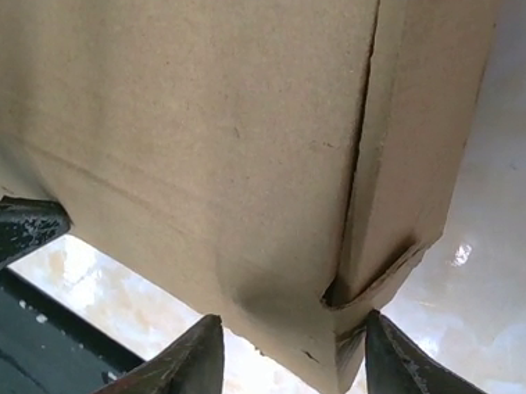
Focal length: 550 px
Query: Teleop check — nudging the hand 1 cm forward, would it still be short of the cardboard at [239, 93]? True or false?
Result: True.
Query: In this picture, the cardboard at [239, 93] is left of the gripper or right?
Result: Left.
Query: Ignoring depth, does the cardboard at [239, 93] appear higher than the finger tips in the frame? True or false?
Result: True.
